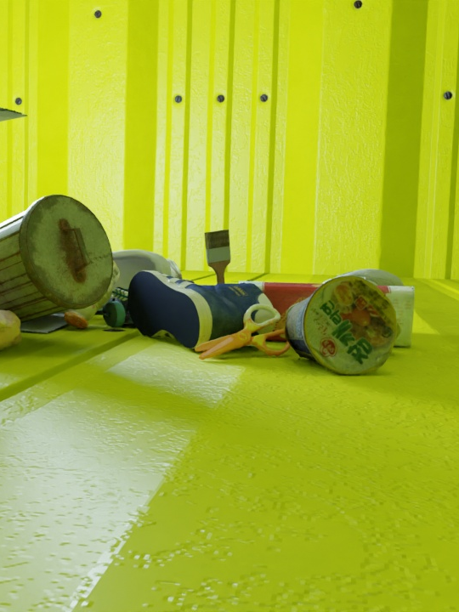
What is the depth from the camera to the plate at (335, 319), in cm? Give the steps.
Edges: (286, 316), (398, 325)
True size across the view ≈ 13.5 cm
Size in pixels = √((398 - 286)² + (325 - 316)²) = 112 px
Focal length ≈ 780 px
Distance = focal length × true size / size in pixels = 780 × 13.5 / 112 = 94.0 cm
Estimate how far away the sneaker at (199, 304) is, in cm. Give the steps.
Edges: (128, 288), (272, 304)
True size across the view ≈ 18.6 cm
Size in pixels = √((272 - 128)² + (304 - 288)²) = 145 px
Distance = focal length × true size / size in pixels = 780 × 18.6 / 145 = 100.1 cm
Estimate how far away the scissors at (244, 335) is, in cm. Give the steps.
Edges: (193, 349), (290, 345)
True size across the view ≈ 10.9 cm
Size in pixels = √((290 - 193)² + (349 - 345)²) = 97 px
Distance = focal length × true size / size in pixels = 780 × 10.9 / 97 = 87.6 cm
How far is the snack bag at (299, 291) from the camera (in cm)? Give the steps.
Edges: (252, 283), (413, 288)
True size across the view ≈ 20.8 cm
Size in pixels = √((413 - 252)² + (288 - 283)²) = 161 px
Distance = focal length × true size / size in pixels = 780 × 20.8 / 161 = 100.8 cm
